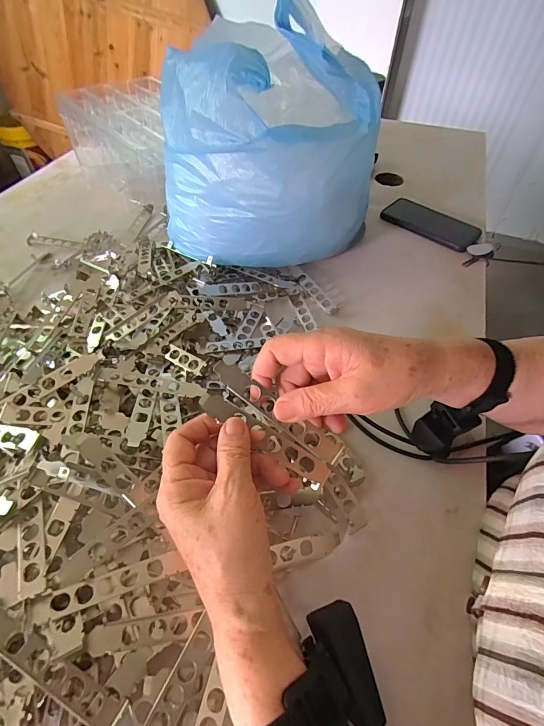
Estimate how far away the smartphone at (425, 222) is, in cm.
65.2
